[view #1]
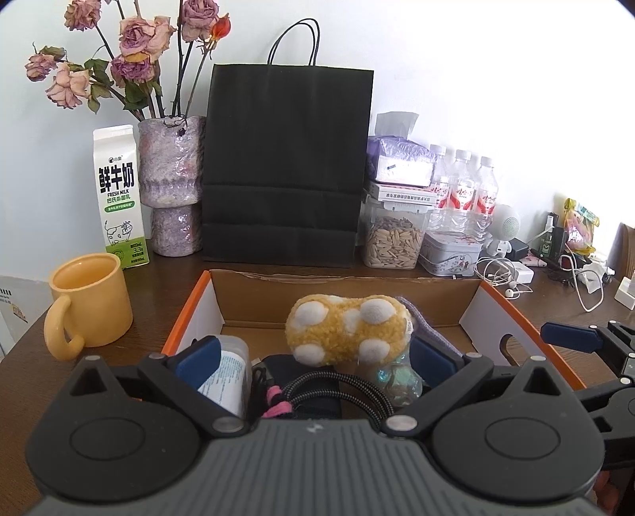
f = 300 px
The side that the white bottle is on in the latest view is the right.
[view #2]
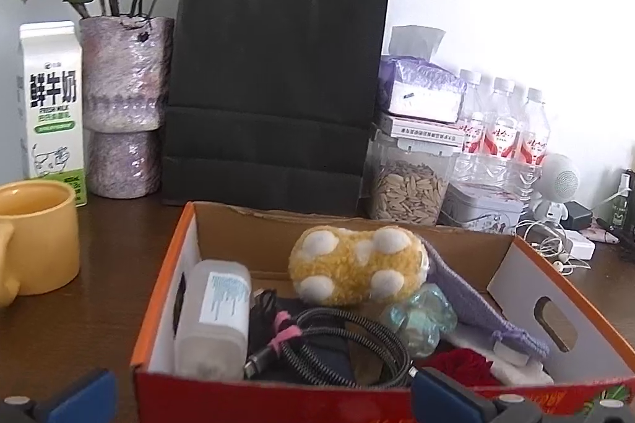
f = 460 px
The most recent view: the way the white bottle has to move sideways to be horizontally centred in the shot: right.
